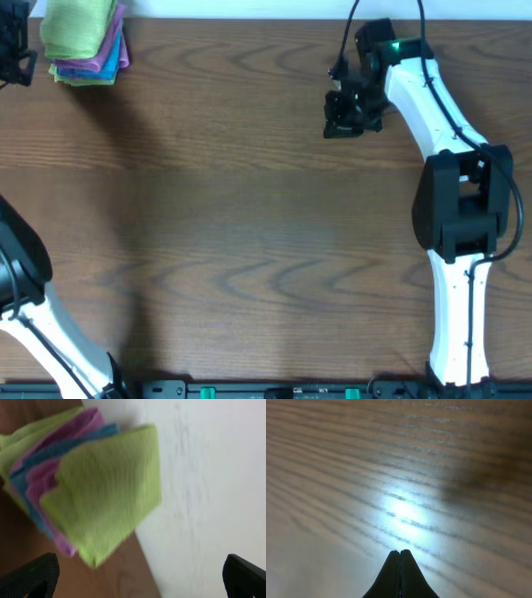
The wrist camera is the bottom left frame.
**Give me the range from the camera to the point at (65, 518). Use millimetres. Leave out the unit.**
156

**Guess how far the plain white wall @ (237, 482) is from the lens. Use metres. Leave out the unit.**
0.293

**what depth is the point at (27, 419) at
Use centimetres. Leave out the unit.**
23.9

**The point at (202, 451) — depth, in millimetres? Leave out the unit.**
287

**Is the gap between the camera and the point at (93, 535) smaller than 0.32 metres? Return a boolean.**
true

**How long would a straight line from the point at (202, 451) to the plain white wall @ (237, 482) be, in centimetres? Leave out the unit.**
7.9

